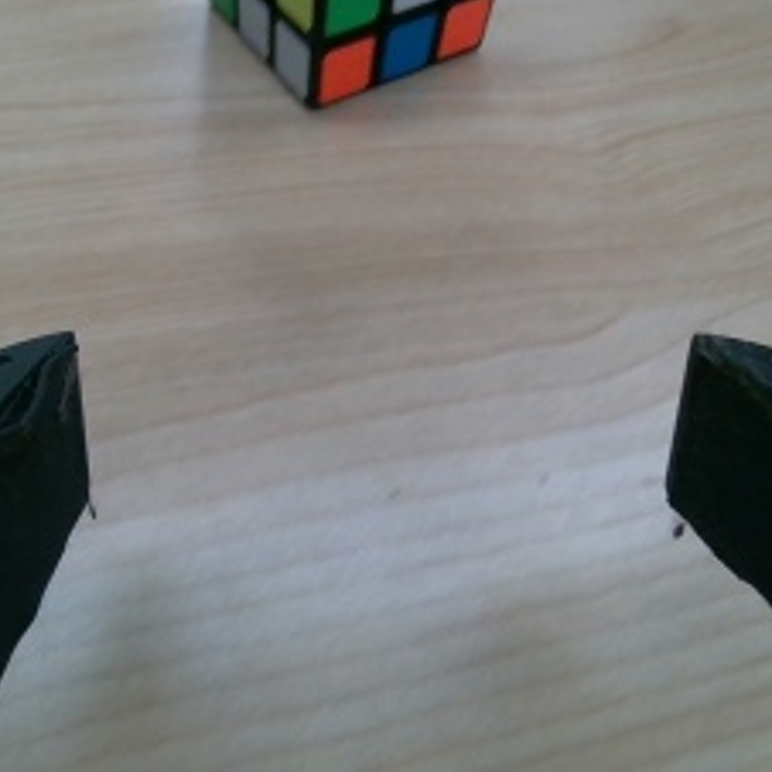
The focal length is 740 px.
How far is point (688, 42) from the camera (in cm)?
20.7
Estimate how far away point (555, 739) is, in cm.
11.1
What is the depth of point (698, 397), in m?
0.09
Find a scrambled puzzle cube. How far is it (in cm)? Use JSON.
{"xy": [350, 18], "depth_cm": 16.8}
